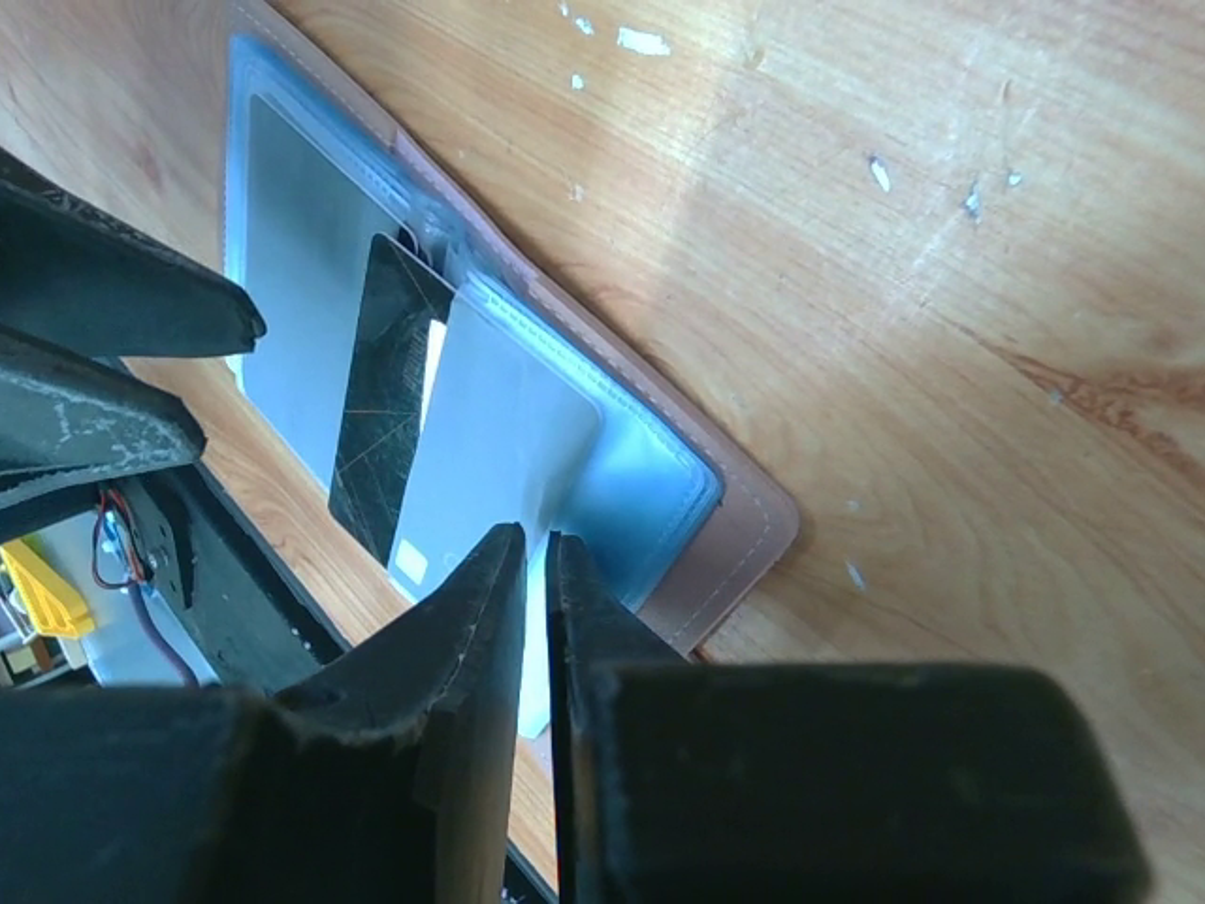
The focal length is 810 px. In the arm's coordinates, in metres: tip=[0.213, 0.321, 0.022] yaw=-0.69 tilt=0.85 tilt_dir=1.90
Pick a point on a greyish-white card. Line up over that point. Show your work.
Greyish-white card: pixel (503, 443)
Going straight down, the gripper lands at: (575, 523)
Offset right in the picture ~ -0.011 m
Offset up in the picture ~ 0.016 m
Picture right, in the arm's axes = (cos(yaw), sin(yaw)) = (cos(-0.69), sin(-0.69)) = (0.771, -0.637)
Picture up, in the arm's axes = (-sin(yaw), cos(yaw)) = (0.637, 0.771)
Move = offset right * picture right + offset up * picture up = -0.011 * (0.771, -0.637) + 0.016 * (0.637, 0.771) = (0.002, 0.019) m
Target = tip + move = (0.213, 0.321) + (0.002, 0.019) = (0.215, 0.340) m
Distance to move = sqrt(0.002**2 + 0.019**2) = 0.019 m
Already lined up (within 0.02 m)? 0.019 < 0.02, so yes
